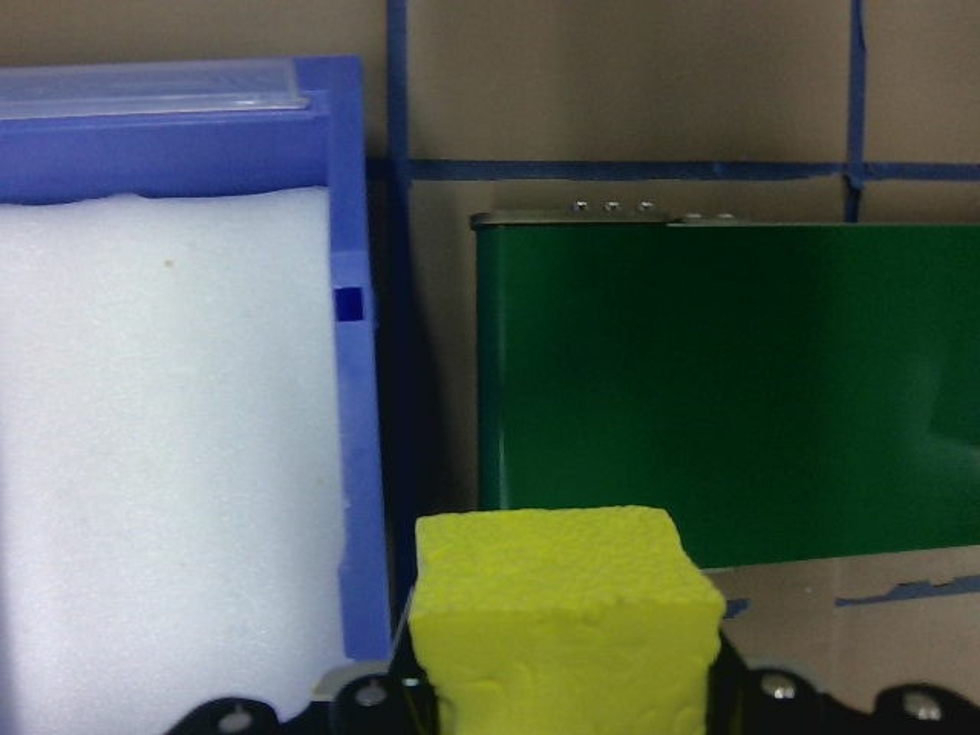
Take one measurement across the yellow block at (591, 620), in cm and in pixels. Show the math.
Actual size ≈ 5.2 cm
Edges: (411, 620), (720, 620)
Size in the image = 720 - 411 = 309 px
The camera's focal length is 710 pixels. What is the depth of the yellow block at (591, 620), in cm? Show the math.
Depth = focal length × actual size / size in the image = 710 × 5.2 / 309 = 11.9 cm
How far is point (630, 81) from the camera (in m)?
0.328
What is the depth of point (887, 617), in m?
0.364
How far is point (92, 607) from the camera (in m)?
0.288
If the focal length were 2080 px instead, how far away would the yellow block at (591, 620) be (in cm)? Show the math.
Depth = focal length × actual size / size in the image = 2080 × 5.2 / 309 = 35.0 cm
